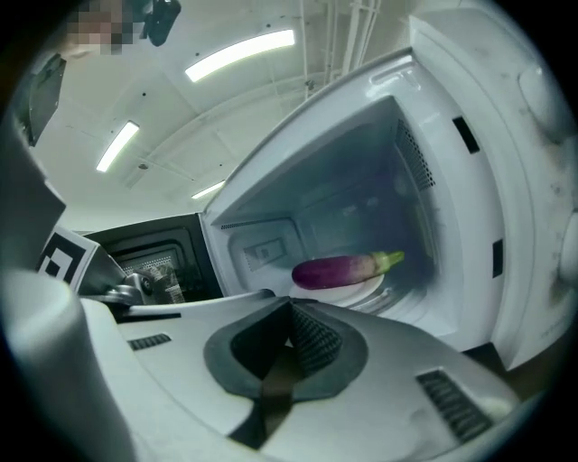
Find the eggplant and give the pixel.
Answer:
(343,270)

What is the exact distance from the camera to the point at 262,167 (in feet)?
0.425

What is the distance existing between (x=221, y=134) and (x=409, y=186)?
344.5 cm

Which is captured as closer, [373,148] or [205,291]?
[373,148]

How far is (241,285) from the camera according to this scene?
0.776 feet

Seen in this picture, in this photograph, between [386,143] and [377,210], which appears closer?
[386,143]

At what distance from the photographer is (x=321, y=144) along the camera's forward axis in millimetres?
103

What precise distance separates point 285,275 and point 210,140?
3.413 metres

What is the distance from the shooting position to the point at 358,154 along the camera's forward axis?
142mm

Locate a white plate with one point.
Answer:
(360,291)

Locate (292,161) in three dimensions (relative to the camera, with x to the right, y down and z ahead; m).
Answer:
(0.002, -0.061, 0.119)

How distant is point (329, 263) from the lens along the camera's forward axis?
7.59 inches

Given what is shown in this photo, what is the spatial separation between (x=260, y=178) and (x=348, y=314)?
13.7 centimetres

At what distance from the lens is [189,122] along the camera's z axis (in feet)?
6.041

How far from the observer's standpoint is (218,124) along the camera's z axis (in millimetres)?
2166

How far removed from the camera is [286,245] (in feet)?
1.318

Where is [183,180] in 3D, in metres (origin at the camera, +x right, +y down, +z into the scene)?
(-3.054, -1.390, 3.241)

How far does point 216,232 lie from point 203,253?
0.042m

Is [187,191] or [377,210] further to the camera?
[187,191]
